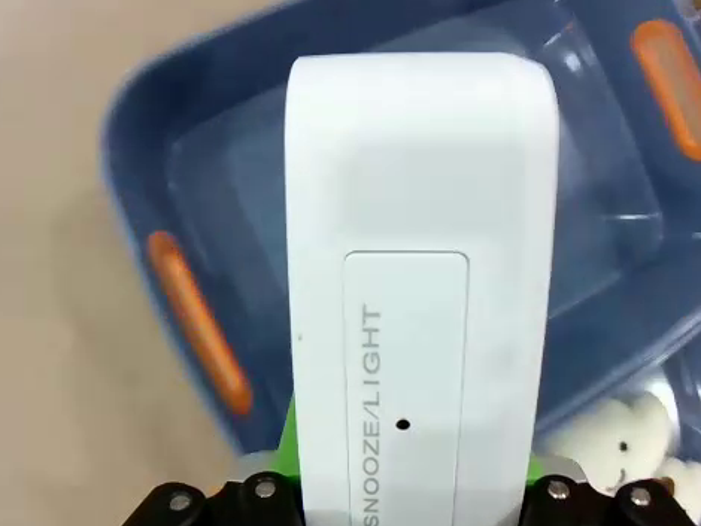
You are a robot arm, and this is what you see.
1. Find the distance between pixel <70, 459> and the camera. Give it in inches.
Somewhere near 11 inches.
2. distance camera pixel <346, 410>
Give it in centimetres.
Roughly 9 centimetres.
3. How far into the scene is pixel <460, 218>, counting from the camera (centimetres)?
Estimated at 8 centimetres.
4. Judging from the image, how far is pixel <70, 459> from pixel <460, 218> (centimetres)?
About 29 centimetres, straight-line.
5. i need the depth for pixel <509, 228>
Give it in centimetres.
8 centimetres or so.
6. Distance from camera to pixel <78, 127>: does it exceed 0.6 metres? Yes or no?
no
